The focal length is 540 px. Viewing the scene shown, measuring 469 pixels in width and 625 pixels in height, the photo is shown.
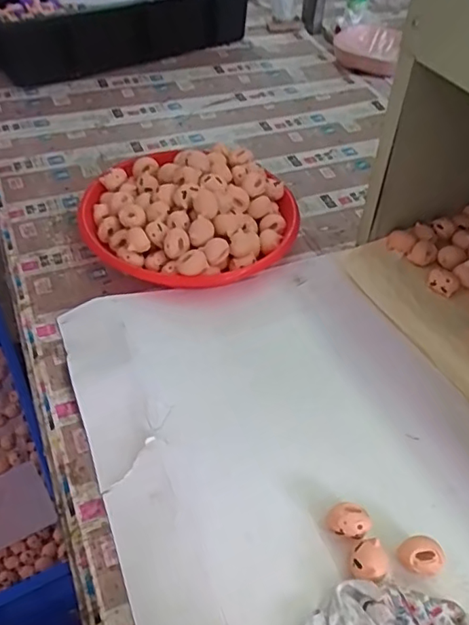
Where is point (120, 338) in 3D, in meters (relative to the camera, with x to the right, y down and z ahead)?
(-0.106, 0.025, 0.509)

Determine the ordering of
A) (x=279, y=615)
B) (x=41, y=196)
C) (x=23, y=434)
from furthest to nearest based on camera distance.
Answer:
(x=23, y=434), (x=41, y=196), (x=279, y=615)

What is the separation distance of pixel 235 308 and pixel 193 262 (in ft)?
0.20

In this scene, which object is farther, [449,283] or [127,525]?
[449,283]

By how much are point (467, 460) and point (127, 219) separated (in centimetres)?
40.5

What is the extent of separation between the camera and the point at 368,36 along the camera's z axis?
97.3cm

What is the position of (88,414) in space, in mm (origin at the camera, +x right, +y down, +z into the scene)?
(-123, 86, 455)

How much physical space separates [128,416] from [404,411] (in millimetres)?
240

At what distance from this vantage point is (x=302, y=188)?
0.71 m

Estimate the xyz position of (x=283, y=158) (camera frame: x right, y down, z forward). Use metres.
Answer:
(0.066, -0.206, 0.746)

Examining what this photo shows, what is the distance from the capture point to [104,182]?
2.105 feet

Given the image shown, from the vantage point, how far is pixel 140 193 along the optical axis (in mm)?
614

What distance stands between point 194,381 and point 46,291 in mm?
194

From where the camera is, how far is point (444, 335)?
20.70 inches

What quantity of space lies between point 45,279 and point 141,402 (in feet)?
0.64

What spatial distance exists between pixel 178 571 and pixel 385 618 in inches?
5.55

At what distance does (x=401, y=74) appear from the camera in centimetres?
49.0

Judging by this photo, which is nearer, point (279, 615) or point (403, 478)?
point (279, 615)

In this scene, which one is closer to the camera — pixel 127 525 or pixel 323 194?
pixel 127 525

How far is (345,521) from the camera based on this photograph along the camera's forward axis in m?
0.38

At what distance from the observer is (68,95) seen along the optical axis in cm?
85.5

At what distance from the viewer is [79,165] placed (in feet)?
2.38

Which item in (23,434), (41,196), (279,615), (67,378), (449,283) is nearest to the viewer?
(279,615)
